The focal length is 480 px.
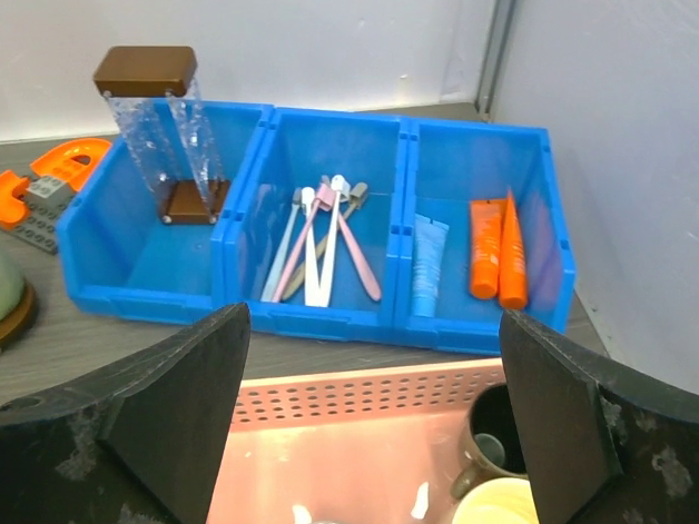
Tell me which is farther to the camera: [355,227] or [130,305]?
[355,227]

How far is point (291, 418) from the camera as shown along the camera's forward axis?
16.34 inches

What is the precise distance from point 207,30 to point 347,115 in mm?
255

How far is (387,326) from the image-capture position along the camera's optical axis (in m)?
0.43

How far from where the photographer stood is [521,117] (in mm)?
664

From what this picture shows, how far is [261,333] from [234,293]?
0.228 feet

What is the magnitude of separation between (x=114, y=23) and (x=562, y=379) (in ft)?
2.30

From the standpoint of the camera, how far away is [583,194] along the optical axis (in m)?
0.54

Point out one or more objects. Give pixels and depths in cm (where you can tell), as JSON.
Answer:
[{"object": "dark cup", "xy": [483, 432]}, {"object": "pale blue tube", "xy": [429, 263], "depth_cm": 50.5}, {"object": "clear stand", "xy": [156, 130]}, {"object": "yellowish cup", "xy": [496, 510], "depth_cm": 31.2}, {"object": "pink perforated basket", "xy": [373, 378], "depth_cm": 37.5}, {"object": "glossy blue bin", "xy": [245, 292]}]

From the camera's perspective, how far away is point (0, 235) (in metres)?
0.58

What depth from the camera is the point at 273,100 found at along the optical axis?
0.73 metres

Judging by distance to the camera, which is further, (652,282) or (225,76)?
(225,76)

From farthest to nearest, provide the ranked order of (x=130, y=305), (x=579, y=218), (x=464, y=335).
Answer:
(x=579, y=218) → (x=130, y=305) → (x=464, y=335)

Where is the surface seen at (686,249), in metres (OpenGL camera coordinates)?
(0.295, 0.011, -0.401)

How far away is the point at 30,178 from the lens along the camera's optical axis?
2.090 feet

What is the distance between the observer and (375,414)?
42.1cm

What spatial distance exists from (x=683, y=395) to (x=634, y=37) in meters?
0.47

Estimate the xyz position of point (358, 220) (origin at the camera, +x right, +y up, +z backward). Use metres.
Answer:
(0.012, 0.049, -0.580)
